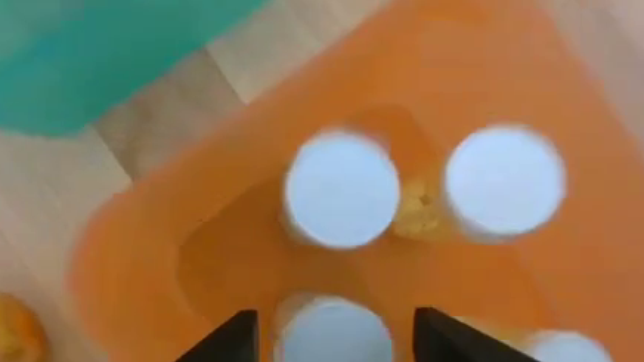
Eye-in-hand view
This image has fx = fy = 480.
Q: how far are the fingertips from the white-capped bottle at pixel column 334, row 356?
0.7 centimeters
